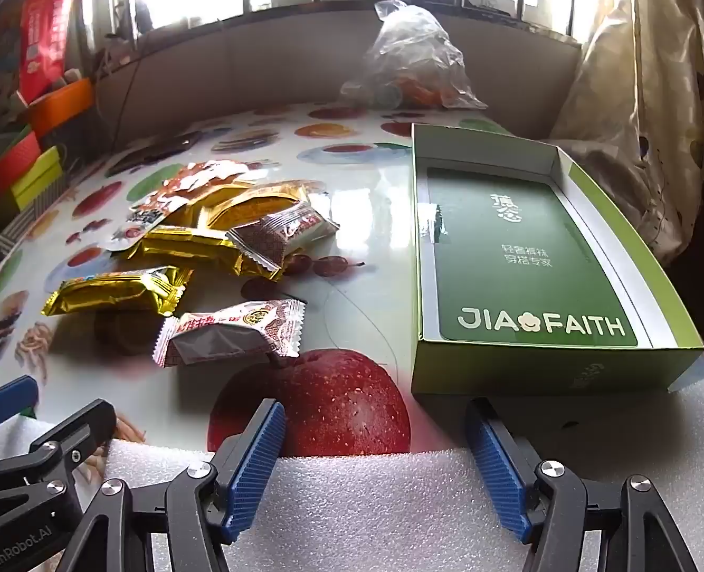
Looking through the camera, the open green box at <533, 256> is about 18 cm away.
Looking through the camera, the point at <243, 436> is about 9 cm away.
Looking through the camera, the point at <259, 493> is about 8 cm away.
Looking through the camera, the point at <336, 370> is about 14 cm away.
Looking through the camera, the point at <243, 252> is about 15 cm away.
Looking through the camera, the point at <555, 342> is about 13 cm away.
